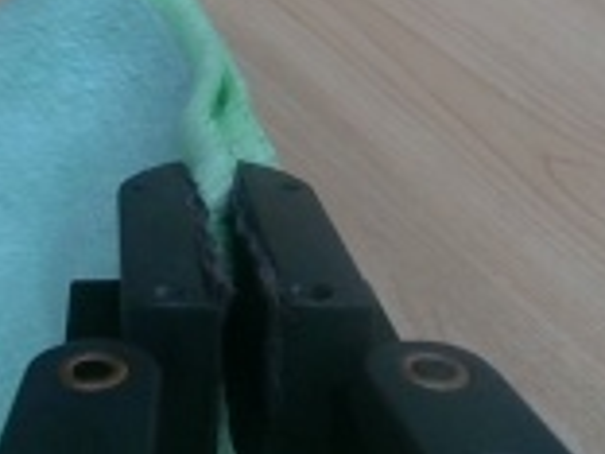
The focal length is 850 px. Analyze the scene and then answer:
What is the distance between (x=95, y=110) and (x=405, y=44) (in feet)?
0.277

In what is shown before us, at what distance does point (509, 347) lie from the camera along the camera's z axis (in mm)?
191

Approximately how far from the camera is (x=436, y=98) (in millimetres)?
218

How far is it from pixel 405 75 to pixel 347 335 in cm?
15.2

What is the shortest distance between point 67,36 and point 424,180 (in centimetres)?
9.1

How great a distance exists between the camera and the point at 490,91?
0.221m

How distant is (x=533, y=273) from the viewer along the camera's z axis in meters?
0.199

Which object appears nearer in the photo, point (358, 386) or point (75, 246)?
point (358, 386)

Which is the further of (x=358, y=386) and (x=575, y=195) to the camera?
(x=575, y=195)

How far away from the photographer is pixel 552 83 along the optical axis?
225mm

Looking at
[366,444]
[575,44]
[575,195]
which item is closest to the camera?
[366,444]

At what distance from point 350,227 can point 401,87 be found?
4.3 centimetres

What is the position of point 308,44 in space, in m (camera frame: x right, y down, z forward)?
(0.001, -0.047, 0.221)

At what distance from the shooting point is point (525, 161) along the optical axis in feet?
0.700

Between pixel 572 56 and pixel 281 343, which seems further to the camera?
pixel 572 56

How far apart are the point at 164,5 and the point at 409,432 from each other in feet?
0.490

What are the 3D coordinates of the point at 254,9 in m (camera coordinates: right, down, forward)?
(-0.013, -0.058, 0.224)

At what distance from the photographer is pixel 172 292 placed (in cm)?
7.9

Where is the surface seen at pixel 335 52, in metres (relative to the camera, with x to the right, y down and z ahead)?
(0.008, -0.045, 0.221)

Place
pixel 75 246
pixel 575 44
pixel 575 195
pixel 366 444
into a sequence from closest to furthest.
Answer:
1. pixel 366 444
2. pixel 75 246
3. pixel 575 195
4. pixel 575 44

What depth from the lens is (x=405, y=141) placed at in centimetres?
21.1

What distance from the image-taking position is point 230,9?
223mm

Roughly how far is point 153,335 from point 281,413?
13mm
